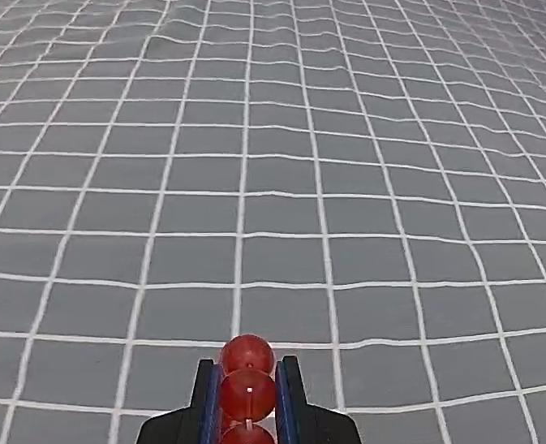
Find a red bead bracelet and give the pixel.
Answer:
[247, 431]

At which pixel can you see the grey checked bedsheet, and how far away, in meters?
[217,115], 0.375 meters

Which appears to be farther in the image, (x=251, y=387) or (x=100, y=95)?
(x=100, y=95)

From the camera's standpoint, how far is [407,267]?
0.284m

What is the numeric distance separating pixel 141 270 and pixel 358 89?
0.277m

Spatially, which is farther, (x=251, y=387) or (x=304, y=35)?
(x=304, y=35)

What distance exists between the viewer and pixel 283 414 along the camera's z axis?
3.72 inches

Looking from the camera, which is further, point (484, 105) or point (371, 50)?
point (371, 50)

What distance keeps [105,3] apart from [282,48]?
222 millimetres

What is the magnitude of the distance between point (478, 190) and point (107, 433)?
30.0cm

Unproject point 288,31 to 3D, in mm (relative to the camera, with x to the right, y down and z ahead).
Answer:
(18, -205, 509)

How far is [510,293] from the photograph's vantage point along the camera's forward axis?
0.279 metres

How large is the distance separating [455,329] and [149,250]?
17.4cm

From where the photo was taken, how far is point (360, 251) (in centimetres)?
29.0

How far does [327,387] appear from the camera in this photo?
222 millimetres

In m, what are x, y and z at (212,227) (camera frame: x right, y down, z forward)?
(-0.035, 0.003, 0.290)

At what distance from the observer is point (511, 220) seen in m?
0.331

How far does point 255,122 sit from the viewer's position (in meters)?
0.375

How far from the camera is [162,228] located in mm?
285
